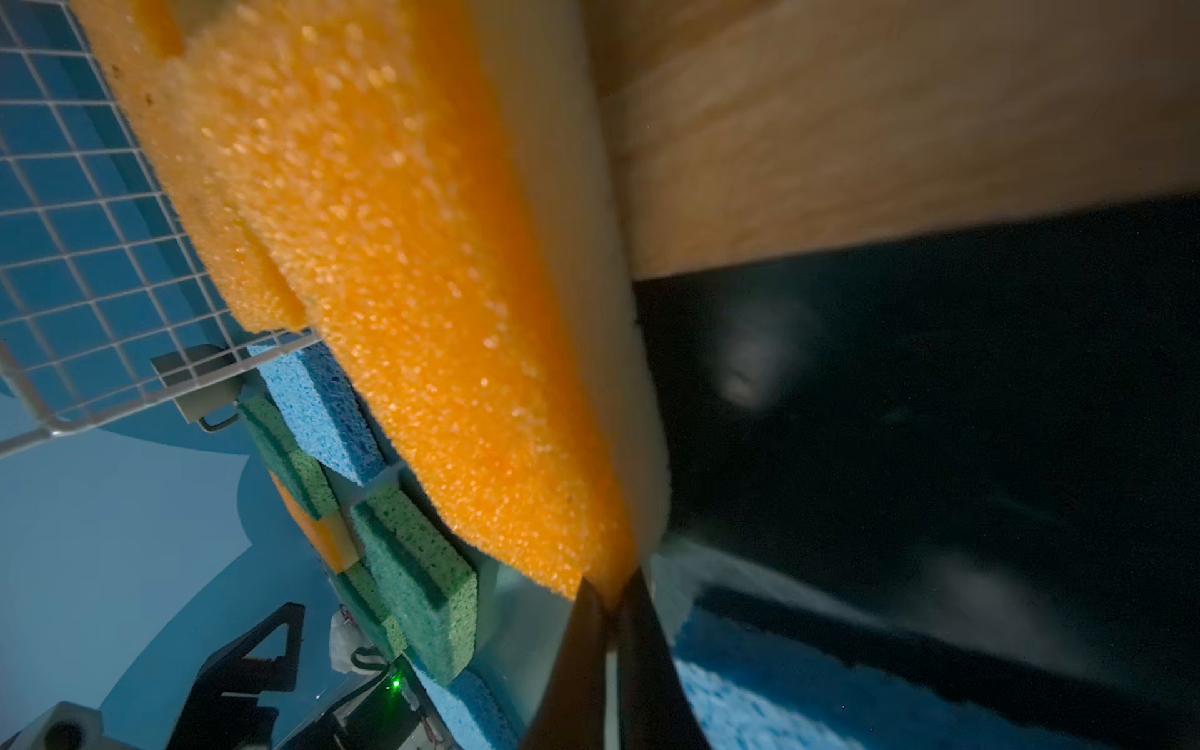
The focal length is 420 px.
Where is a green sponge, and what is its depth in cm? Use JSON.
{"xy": [297, 470], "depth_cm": 33.1}
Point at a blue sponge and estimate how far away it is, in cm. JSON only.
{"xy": [305, 379], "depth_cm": 19.6}
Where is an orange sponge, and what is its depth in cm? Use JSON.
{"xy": [131, 29], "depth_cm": 9.3}
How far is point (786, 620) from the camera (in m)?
0.086
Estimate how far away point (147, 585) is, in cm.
54.0
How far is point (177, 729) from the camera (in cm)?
28.8
